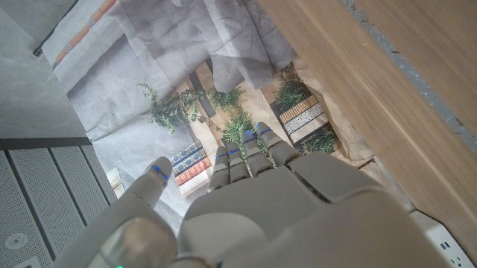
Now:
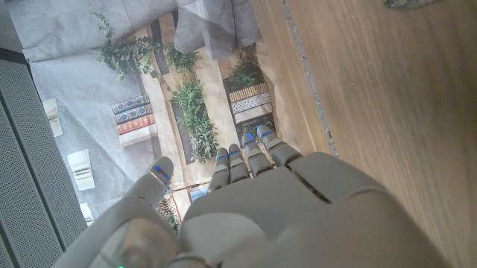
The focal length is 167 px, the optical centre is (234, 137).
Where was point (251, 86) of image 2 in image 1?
[300, 102]
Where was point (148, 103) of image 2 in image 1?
[201, 147]
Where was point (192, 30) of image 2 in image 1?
[228, 70]
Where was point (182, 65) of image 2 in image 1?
[227, 103]
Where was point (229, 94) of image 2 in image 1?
[280, 117]
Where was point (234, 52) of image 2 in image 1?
[274, 76]
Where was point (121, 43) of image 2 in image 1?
[167, 101]
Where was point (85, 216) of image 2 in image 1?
out of view
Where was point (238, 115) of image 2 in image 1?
[293, 135]
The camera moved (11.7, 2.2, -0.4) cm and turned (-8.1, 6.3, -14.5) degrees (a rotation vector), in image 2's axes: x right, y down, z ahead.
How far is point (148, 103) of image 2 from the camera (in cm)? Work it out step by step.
Match in image 1: (201, 147)
Lens distortion: small
Corrected for the turn = (201, 147) rotated by (8.1, -6.3, 14.5) degrees = (183, 112)
Parallax in x = 183 - 148 = 35 px
Pixels from centre = 183 - 234 = -51 px
Depth = (focal length * move right - pixels from centre * move ahead) / parallax = (167 * 11.7 - (-51) * (-0.4)) / 35 = (1953.9 - 20.4) / 35 = 1933.5 / 35 = 55.2 cm
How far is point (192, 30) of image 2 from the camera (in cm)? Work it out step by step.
Match in image 1: (228, 70)
Lens distortion: small, but non-square pixels can throw off triangulation
Depth ~ 53.0 cm
